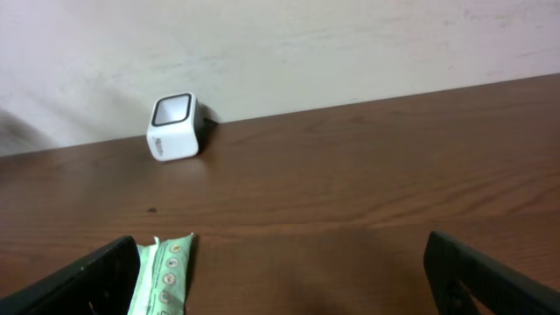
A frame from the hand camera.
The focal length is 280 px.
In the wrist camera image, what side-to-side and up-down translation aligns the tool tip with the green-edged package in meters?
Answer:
Left 0.107 m; down 0.149 m
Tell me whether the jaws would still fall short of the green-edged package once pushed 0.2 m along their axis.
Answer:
No
